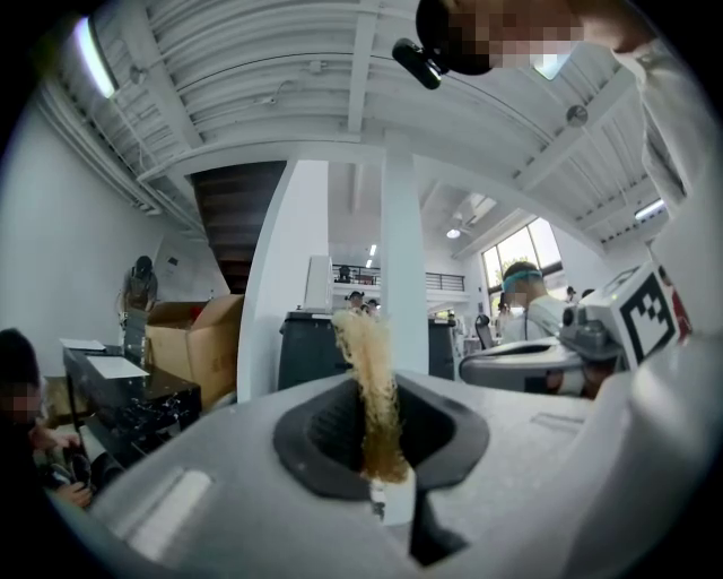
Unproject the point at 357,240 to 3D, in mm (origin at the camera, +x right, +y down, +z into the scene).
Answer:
(-392, -1742, 6155)

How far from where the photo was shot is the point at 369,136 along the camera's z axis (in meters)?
1.15

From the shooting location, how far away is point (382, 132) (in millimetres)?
1187

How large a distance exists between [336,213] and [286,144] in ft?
16.32

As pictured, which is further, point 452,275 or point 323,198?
point 452,275

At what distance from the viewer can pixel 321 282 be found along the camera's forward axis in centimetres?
209.9

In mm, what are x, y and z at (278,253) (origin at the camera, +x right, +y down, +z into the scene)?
(-679, -252, 1185)

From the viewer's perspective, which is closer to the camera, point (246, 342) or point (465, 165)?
point (246, 342)

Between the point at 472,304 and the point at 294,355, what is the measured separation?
6645 mm

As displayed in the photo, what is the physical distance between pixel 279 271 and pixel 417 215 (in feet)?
3.52

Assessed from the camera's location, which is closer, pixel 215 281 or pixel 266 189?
pixel 266 189

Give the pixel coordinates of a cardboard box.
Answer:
(198, 340)

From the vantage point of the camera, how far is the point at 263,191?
1555mm

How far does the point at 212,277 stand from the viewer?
6.729 feet

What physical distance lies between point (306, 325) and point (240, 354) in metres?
0.46

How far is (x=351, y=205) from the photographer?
5.68m

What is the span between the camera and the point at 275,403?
0.06 m

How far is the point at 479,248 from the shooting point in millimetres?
5669
